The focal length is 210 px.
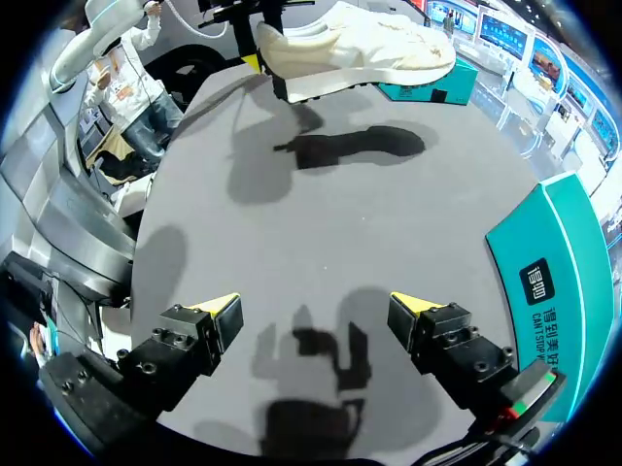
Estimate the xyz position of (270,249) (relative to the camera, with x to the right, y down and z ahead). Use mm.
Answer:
(-57, 35, 272)

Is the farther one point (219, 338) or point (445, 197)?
point (445, 197)

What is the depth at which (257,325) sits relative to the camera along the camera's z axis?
224 millimetres

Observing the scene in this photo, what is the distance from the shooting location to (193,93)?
195.2 cm

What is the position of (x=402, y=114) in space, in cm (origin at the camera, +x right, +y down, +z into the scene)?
(21.4, -26.3, 40.8)

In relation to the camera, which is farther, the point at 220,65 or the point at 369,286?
the point at 220,65

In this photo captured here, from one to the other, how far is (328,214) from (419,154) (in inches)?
8.67

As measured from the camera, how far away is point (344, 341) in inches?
8.19

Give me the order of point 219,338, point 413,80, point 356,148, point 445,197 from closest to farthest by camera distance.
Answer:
point 219,338 < point 413,80 < point 445,197 < point 356,148

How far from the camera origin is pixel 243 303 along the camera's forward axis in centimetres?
23.8

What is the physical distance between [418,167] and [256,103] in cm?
44.2

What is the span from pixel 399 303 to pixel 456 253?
0.219 metres

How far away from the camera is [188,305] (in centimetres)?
23.8

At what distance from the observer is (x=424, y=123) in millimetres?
388

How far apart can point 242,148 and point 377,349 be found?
0.415 m

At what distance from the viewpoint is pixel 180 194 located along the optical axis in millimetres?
340

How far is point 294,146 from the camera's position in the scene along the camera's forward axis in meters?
0.368
